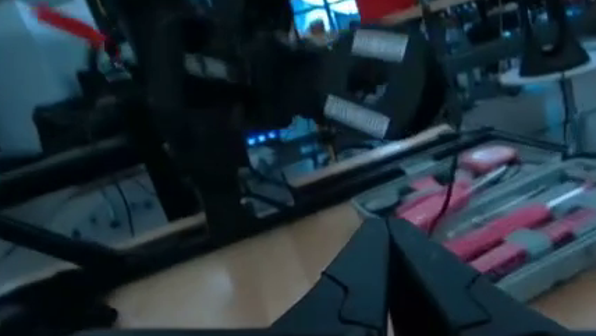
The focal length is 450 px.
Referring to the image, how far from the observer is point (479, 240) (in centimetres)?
34.6

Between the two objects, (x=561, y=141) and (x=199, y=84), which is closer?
(x=199, y=84)

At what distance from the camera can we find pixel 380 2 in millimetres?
1965

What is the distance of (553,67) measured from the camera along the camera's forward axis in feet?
4.807

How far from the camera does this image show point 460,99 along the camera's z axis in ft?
7.931

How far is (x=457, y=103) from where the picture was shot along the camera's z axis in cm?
238.7

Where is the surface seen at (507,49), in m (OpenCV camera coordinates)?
(1.121, -0.634, 2.303)

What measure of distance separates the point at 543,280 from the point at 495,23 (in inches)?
117.92

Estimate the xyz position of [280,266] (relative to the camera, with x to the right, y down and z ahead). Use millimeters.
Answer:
(-17, 101, 468)

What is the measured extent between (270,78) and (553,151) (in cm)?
33.7

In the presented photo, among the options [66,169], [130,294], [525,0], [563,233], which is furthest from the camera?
[525,0]

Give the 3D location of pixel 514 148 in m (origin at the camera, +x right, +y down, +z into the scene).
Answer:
(0.251, -0.023, 0.501)

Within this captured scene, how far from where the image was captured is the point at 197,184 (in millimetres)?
562

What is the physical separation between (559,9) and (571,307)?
1539 mm

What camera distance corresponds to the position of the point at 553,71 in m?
1.453

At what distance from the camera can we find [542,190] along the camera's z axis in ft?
1.295

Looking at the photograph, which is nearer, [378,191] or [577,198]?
[577,198]

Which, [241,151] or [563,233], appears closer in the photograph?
[563,233]

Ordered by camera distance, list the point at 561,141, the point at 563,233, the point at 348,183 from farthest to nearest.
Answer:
the point at 348,183 > the point at 561,141 > the point at 563,233

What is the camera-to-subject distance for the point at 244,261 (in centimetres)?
50.8

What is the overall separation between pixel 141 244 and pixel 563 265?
516 millimetres

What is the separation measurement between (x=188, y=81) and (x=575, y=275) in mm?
287

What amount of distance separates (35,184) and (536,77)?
150.7 centimetres
